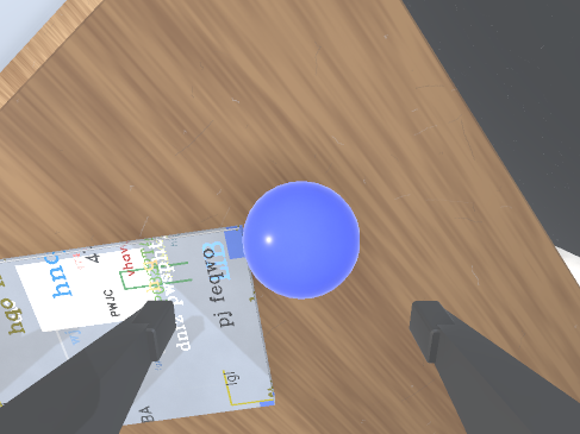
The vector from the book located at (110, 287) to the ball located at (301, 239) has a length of 14.6 cm.
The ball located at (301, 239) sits 15.9 cm from the camera.
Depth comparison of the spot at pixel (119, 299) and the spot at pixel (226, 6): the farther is the spot at pixel (119, 299).
